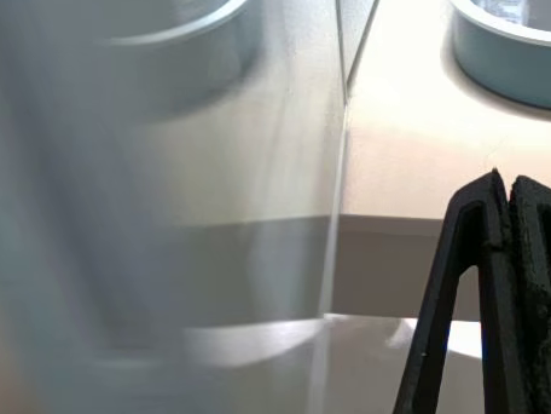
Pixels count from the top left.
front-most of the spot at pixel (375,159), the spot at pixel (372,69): the spot at pixel (375,159)
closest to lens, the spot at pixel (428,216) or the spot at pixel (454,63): the spot at pixel (428,216)
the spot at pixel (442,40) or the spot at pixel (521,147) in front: the spot at pixel (521,147)
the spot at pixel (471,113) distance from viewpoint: 22.2 inches
